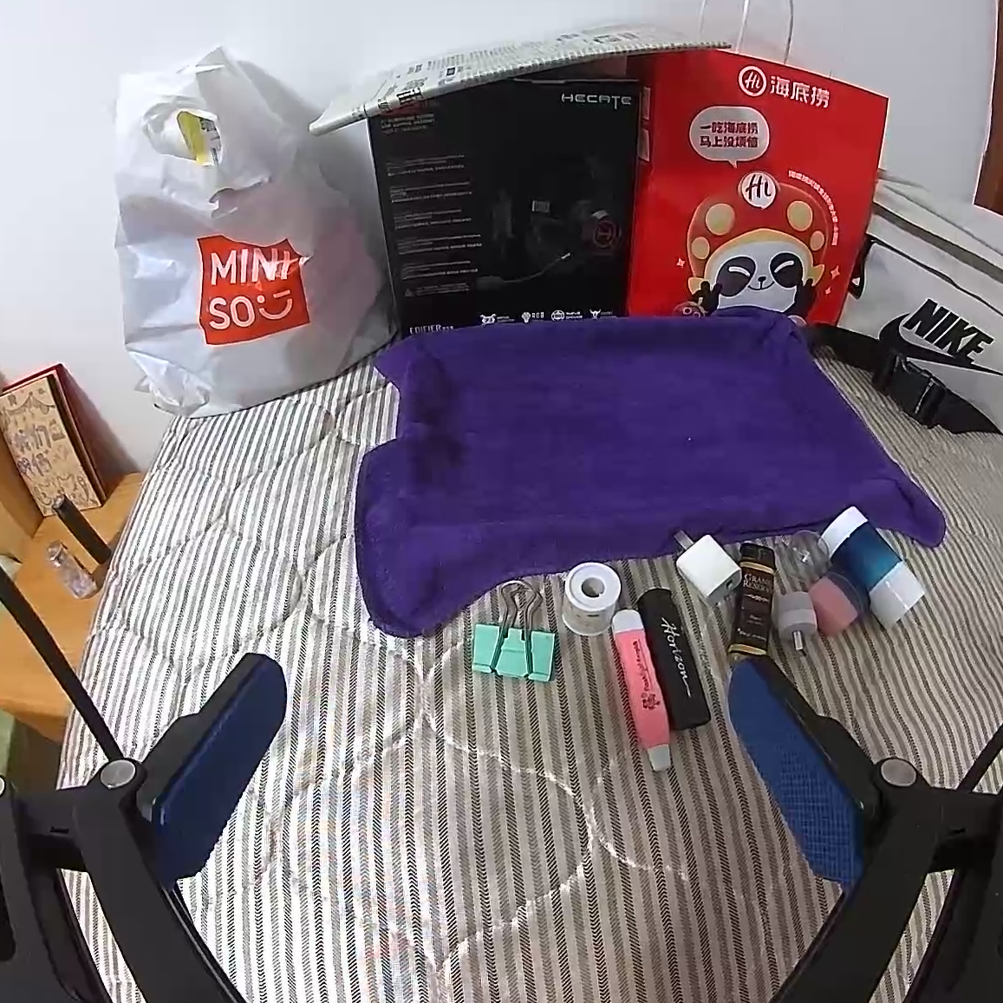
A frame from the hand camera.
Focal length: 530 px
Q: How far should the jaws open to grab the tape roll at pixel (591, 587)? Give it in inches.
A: 1 inch.
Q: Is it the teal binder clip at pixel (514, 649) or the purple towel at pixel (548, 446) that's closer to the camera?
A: The teal binder clip.
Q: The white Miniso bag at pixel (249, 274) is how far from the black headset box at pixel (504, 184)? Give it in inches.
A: 8 inches.
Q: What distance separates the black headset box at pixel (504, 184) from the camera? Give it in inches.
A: 14 inches.
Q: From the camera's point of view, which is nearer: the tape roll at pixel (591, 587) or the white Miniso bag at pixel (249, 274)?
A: The tape roll.
